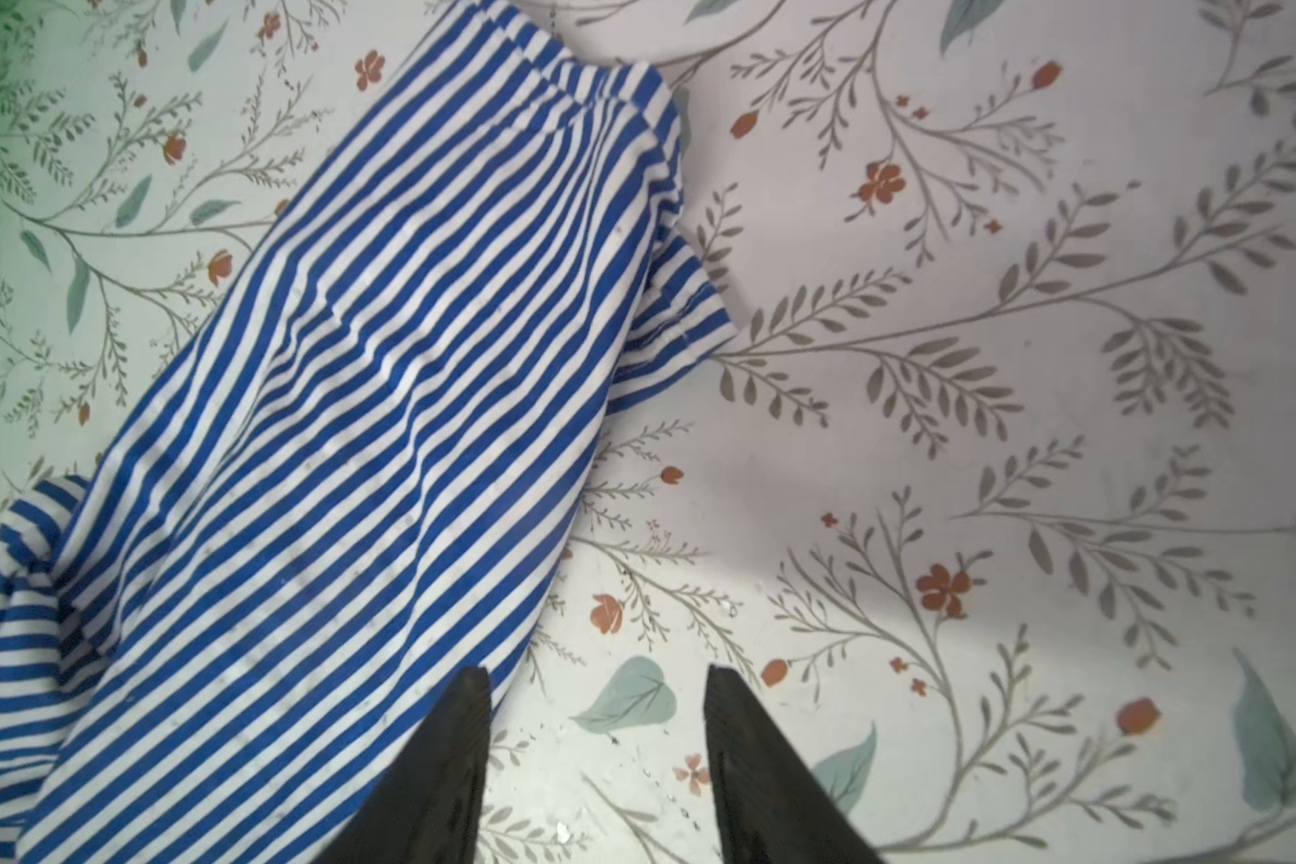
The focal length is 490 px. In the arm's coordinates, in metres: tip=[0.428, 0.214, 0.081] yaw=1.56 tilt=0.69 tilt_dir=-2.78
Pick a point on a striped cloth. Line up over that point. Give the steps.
Striped cloth: pixel (224, 615)
Where the gripper would land: (652, 621)
Gap right in the image ~ -0.159 m
Gap up in the image ~ -0.003 m
Image right, in the arm's axes = (cos(yaw), sin(yaw)) = (cos(1.56), sin(1.56)) = (0.011, 1.000)
Image up, in the arm's axes = (-sin(yaw), cos(yaw)) = (-1.000, 0.011)
Move = gap right * image right + gap up * image up = -0.159 * (0.011, 1.000) + (-0.003) * (-1.000, 0.011) = (0.001, -0.159) m
Target = tip + move = (0.428, 0.214) + (0.001, -0.159) = (0.429, 0.055) m
Distance to move = sqrt(0.001**2 + (-0.159)**2) = 0.159 m
Lined up already (within 0.02 m)? 0.159 >= 0.02, so no
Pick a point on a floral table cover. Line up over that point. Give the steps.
Floral table cover: pixel (951, 510)
Where the gripper would land: (652, 621)
Gap right in the image ~ 0.086 m
Gap up in the image ~ 0.033 m
Image right, in the arm's axes = (cos(yaw), sin(yaw)) = (cos(1.56), sin(1.56)) = (0.011, 1.000)
Image up, in the arm's axes = (-sin(yaw), cos(yaw)) = (-1.000, 0.011)
Move = gap right * image right + gap up * image up = 0.086 * (0.011, 1.000) + 0.033 * (-1.000, 0.011) = (-0.032, 0.086) m
Target = tip + move = (0.428, 0.214) + (-0.032, 0.086) = (0.396, 0.300) m
Distance to move = sqrt((-0.032)**2 + 0.086**2) = 0.092 m
Lined up already (within 0.02 m)? 0.092 >= 0.02, so no
